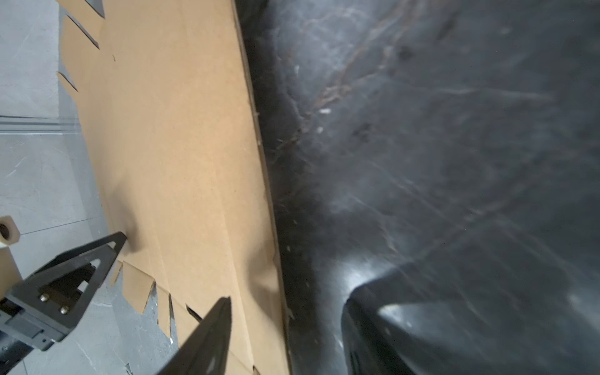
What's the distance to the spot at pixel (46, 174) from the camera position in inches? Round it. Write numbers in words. twenty-five inches
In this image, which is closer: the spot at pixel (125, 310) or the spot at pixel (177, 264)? the spot at pixel (177, 264)
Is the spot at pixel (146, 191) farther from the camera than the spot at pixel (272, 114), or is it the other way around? the spot at pixel (146, 191)
